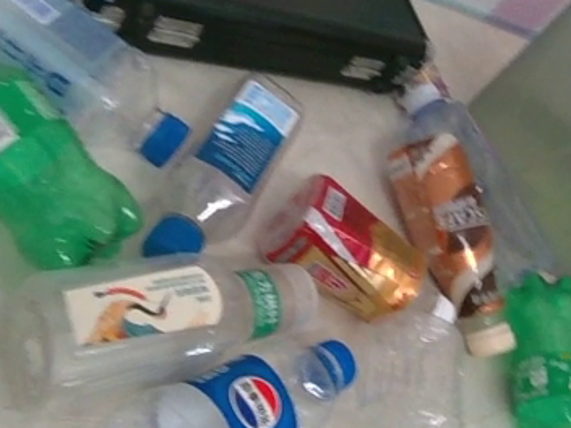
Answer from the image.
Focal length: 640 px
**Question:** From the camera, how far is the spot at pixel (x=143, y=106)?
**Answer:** 38 centimeters

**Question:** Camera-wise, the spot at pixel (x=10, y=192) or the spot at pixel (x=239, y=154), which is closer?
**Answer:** the spot at pixel (x=10, y=192)

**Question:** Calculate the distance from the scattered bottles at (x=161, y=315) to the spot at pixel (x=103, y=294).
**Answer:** 3 centimeters

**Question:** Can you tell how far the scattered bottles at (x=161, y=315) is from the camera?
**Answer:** 30 centimeters

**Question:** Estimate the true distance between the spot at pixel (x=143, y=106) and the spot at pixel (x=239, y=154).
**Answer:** 6 centimeters

